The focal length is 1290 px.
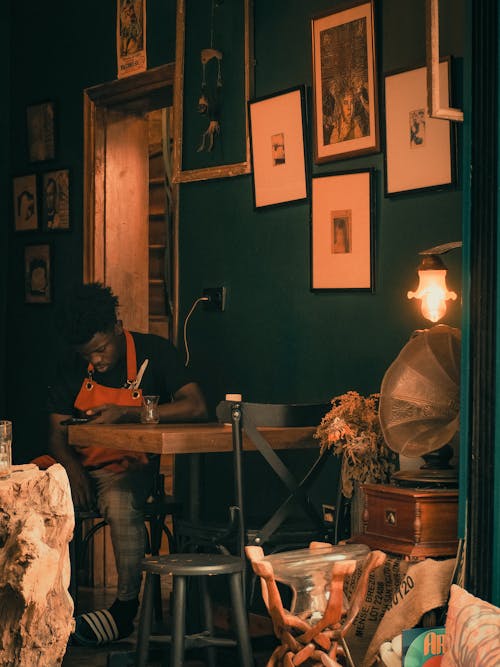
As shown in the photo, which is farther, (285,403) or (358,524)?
(285,403)

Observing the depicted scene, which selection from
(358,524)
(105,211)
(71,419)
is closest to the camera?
(358,524)

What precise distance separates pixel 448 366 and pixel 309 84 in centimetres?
171

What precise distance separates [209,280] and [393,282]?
1.36 meters

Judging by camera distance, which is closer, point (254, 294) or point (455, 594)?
point (455, 594)

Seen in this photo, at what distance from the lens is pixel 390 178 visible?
5047 millimetres

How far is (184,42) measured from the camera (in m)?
6.32

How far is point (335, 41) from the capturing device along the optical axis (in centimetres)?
532

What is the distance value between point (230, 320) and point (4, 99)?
9.29 feet

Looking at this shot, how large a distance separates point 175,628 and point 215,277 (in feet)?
7.41

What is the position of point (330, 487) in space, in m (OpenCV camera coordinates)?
(0.34, 0.64, 5.37)

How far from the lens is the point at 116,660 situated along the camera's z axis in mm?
4875

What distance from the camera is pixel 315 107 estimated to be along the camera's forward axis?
5465mm

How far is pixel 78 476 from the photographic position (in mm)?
5793

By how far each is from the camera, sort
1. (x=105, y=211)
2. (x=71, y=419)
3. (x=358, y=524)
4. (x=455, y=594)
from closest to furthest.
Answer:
(x=455, y=594) < (x=358, y=524) < (x=71, y=419) < (x=105, y=211)

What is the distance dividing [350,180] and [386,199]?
0.22 m

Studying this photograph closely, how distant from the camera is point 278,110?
224 inches

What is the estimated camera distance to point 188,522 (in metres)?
5.22

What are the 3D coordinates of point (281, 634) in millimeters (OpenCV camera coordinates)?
(96, 915, 3916)

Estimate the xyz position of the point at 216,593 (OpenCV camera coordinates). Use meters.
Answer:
(-0.16, 1.23, 6.09)

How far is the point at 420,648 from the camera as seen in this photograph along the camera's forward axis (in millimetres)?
3855

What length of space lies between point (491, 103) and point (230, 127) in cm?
234

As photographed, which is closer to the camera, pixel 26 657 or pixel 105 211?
pixel 26 657
